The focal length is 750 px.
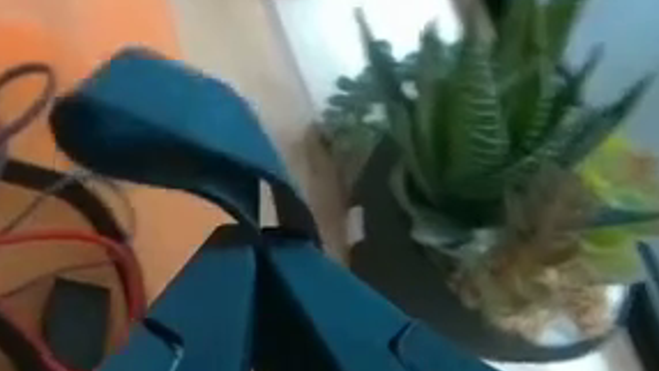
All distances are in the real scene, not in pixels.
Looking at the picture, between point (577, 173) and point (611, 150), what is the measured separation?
0.026 metres

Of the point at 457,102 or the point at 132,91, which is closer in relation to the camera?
the point at 132,91

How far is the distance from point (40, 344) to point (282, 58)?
0.166 metres

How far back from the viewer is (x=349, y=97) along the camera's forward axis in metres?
0.300

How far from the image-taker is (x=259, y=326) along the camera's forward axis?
0.096 metres

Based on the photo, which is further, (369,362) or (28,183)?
(28,183)

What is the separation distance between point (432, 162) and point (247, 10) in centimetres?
12.8

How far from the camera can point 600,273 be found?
24.4 cm

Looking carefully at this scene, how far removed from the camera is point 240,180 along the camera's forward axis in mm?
111

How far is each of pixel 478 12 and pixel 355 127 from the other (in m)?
0.139

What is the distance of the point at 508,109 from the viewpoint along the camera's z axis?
221 mm

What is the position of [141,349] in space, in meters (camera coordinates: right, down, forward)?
(-0.017, 0.015, 0.068)

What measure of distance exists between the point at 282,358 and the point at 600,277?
0.577 ft

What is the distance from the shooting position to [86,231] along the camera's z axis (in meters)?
0.231

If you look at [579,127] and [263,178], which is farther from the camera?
[579,127]

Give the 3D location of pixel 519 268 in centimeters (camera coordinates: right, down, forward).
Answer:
(5.2, 2.3, 22.4)

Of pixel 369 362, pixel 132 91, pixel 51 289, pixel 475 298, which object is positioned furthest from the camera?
pixel 475 298

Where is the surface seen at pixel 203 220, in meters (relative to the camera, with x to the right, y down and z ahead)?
(-0.039, 0.011, 0.232)

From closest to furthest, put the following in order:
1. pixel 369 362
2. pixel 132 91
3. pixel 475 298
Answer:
1. pixel 369 362
2. pixel 132 91
3. pixel 475 298

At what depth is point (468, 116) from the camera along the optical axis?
22.2 centimetres

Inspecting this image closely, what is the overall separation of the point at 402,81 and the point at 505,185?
0.054 m

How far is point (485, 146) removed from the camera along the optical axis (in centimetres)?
22.6

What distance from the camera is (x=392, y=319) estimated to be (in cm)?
8.0
